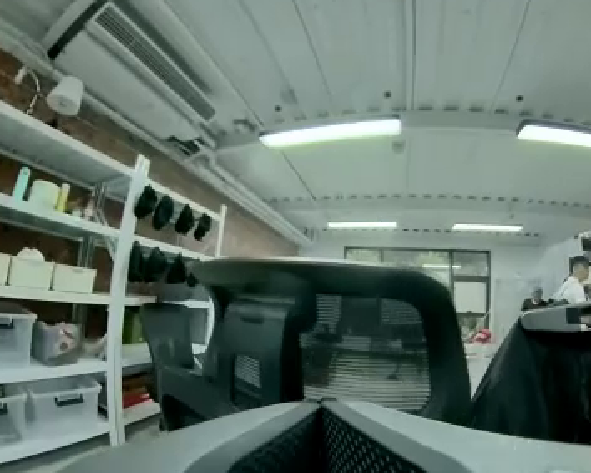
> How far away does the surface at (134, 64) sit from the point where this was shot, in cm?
The camera sees the surface at (134, 64) at a depth of 157.2 cm.
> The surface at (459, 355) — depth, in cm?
In this image, the depth of the surface at (459, 355) is roughly 18.8 cm.
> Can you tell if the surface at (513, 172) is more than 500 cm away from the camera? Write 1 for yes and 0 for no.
0
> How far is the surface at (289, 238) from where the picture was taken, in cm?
The surface at (289, 238) appears at a camera distance of 545.4 cm.
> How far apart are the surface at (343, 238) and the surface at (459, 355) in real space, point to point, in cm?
The surface at (343, 238) and the surface at (459, 355) sit about 497.6 cm from each other.
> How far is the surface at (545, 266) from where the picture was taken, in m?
The camera sees the surface at (545, 266) at a depth of 3.807 m.
